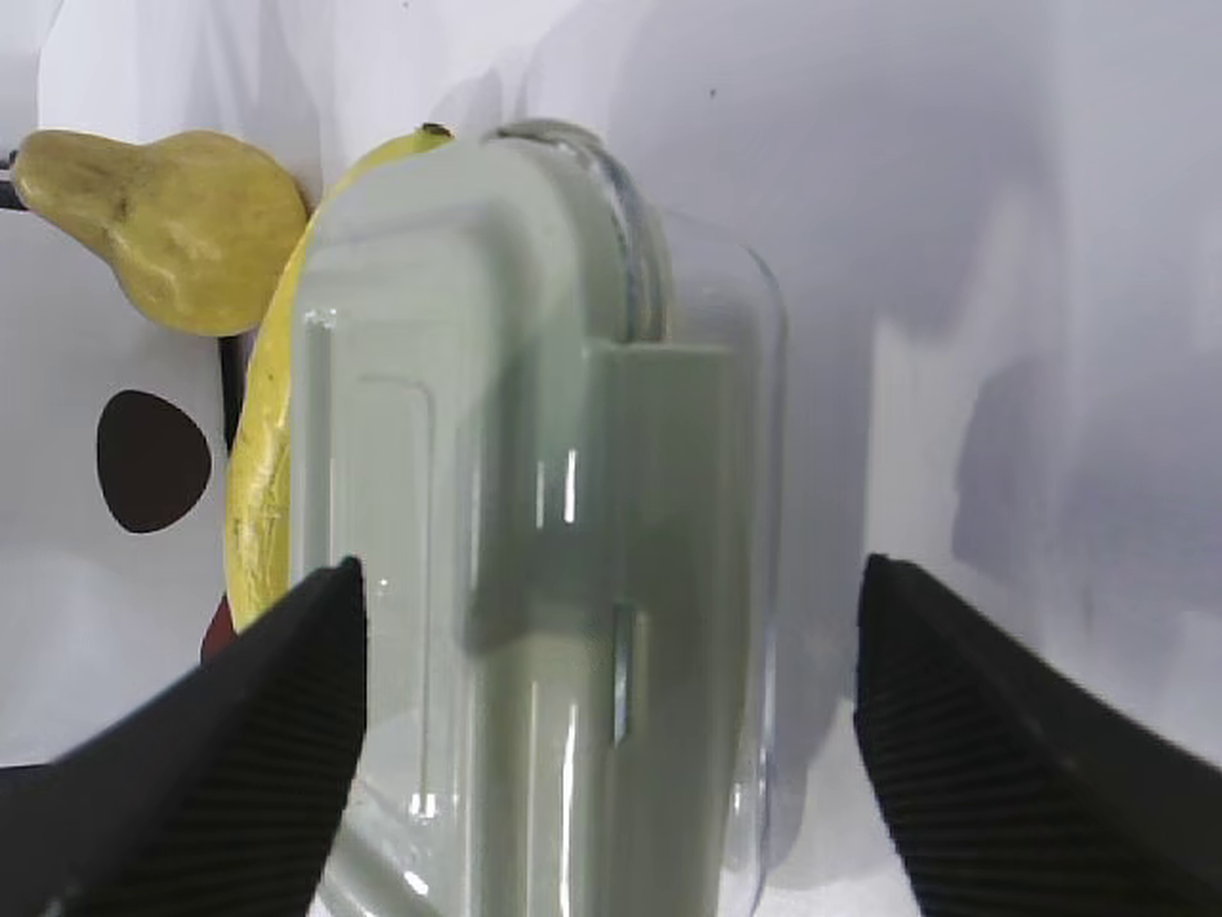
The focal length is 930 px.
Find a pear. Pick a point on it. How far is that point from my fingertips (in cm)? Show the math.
Where the fingertips would meet: pixel (606, 619), depth ≈ 12.1 cm
Pear: pixel (193, 214), depth ≈ 30.0 cm
Forward = object depth - fingertip depth = 30.0 - 12.1 = 17.9 cm
Right of the fingertips ≈ -13.3 cm
Down from the fingertips ≈ -9.2 cm
Distance = sqrt(forward^2 + right^2 + down^2) = sqrt(17.9^2 + (-13.3)^2 + (-9.2)^2) = 24.1 cm
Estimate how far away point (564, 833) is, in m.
0.120
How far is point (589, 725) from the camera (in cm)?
11.8
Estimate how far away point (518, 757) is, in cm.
12.4
